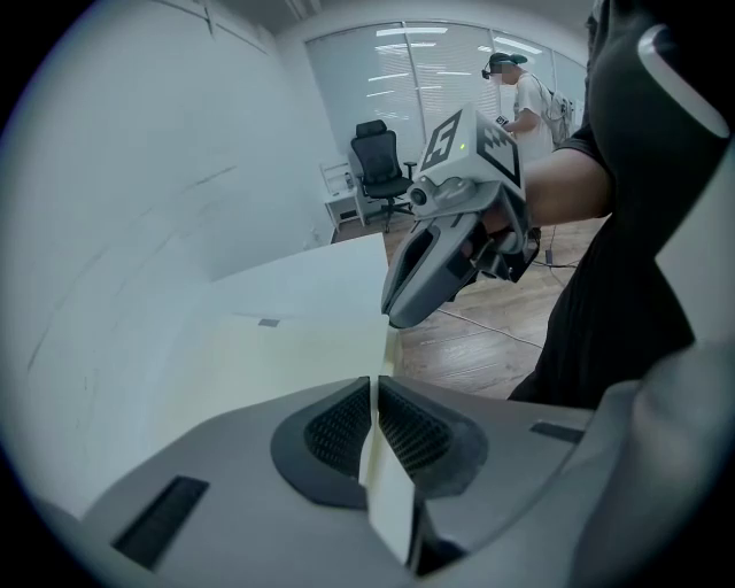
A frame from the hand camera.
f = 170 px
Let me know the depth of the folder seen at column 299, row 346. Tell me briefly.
The range from the camera to the folder seen at column 299, row 346 is 15.9 centimeters.

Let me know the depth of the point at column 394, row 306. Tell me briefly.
The range from the camera to the point at column 394, row 306 is 13.3 centimeters.

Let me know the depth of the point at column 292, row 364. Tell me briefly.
The range from the camera to the point at column 292, row 364 is 14.9 centimeters.

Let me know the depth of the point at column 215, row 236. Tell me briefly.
The range from the camera to the point at column 215, row 236 is 51.1 centimeters.

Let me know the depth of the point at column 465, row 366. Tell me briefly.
The range from the camera to the point at column 465, row 366 is 82.7 centimeters.

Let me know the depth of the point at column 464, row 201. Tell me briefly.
The range from the camera to the point at column 464, row 201 is 11.5 centimeters.

